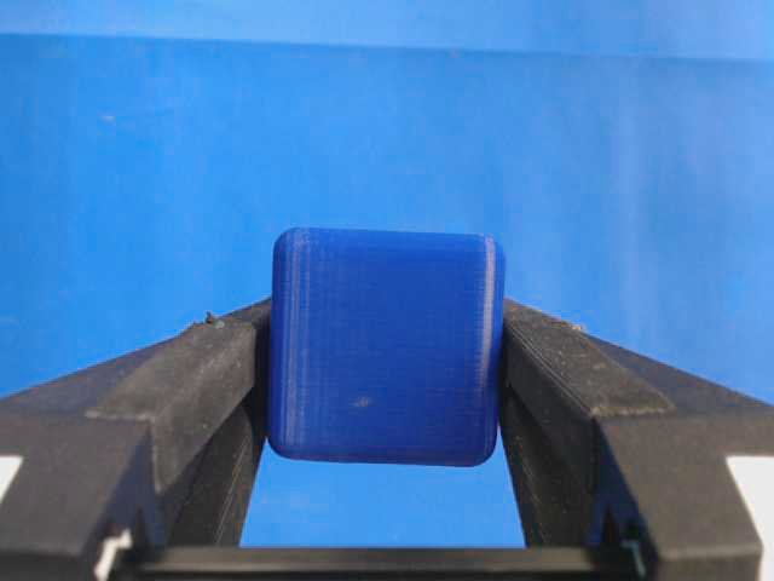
the blue block at (385, 349) range from camera: 13.5 centimetres
breadth of the blue block at (385, 349): 4.0 centimetres
